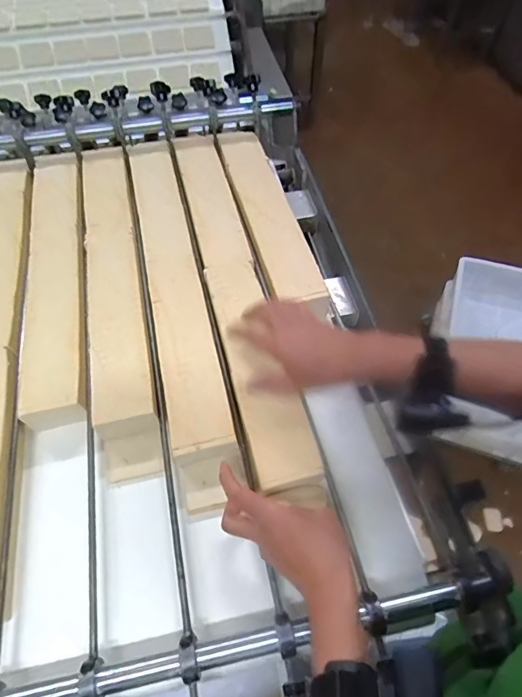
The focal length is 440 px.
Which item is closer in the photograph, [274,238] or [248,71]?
[274,238]

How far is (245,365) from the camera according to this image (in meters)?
0.557

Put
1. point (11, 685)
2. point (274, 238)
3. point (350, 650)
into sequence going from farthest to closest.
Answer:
1. point (274, 238)
2. point (11, 685)
3. point (350, 650)

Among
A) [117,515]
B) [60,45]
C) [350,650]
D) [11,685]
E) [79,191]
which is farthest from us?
[60,45]

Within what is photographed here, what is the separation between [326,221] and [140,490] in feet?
1.846

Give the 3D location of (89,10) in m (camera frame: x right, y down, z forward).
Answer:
(-0.458, -0.904, 1.180)

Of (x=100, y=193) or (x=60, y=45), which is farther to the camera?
(x=60, y=45)

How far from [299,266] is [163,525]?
0.410 meters

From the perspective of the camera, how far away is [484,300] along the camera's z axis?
186.9cm

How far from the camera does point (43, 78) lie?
46.29 inches

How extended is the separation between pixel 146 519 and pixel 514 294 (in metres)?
1.784

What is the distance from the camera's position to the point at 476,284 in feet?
5.941

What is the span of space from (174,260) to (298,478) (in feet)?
1.236

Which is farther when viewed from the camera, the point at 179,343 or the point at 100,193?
the point at 100,193

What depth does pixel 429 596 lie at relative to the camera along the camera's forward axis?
0.439 meters

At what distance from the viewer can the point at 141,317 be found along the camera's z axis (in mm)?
626

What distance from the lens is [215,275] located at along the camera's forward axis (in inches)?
26.27

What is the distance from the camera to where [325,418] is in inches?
22.42

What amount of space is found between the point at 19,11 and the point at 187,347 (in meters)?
1.212

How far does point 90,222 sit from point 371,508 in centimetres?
61.9

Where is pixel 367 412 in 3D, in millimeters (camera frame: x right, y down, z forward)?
(141, 85, 585)

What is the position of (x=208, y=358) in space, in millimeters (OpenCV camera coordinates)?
(-68, 13, 578)

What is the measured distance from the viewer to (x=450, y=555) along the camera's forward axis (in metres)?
0.502
